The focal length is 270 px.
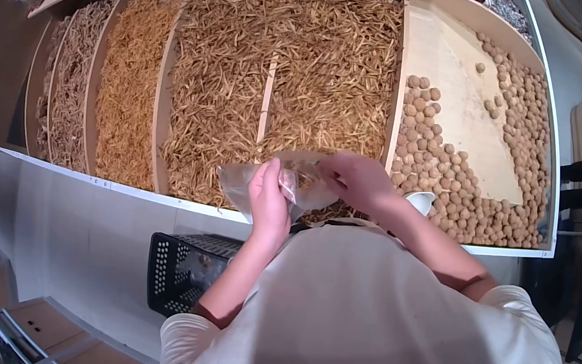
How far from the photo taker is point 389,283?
0.981 ft

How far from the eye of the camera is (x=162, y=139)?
26.50 inches

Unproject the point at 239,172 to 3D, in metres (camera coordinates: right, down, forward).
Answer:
(-0.117, -0.021, 0.602)

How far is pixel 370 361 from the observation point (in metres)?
0.199

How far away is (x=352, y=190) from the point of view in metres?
0.417

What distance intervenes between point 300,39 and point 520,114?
2.468 feet

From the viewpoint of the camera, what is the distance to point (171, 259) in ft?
3.932

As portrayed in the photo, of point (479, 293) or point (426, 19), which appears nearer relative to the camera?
point (479, 293)

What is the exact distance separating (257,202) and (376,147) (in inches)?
13.74

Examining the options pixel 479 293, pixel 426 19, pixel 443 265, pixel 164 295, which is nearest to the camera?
pixel 479 293

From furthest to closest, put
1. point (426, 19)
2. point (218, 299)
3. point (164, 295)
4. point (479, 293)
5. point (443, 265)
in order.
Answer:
point (164, 295) → point (426, 19) → point (218, 299) → point (443, 265) → point (479, 293)

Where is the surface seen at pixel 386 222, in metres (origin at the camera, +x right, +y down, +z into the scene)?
(0.151, 0.066, 0.408)

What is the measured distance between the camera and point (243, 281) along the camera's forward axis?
16.19 inches

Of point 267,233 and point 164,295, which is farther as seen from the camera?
point 164,295

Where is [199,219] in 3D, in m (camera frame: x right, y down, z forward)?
(-0.540, 0.220, 1.505)

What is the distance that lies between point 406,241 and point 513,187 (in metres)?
0.593

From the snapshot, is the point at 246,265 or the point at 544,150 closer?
the point at 246,265

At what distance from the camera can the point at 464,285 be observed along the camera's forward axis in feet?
1.158

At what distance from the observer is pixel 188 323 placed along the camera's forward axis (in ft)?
1.119

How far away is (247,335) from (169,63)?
0.662 metres

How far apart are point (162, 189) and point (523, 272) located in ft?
7.244

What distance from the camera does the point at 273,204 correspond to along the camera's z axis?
40.7 centimetres

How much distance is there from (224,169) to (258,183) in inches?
7.71
